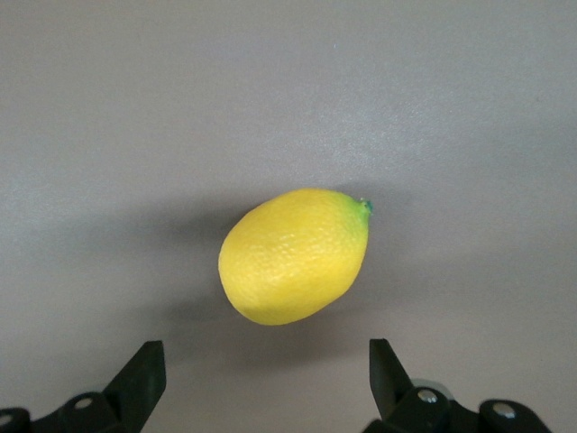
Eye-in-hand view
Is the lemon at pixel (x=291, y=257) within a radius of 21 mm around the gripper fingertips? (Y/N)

N

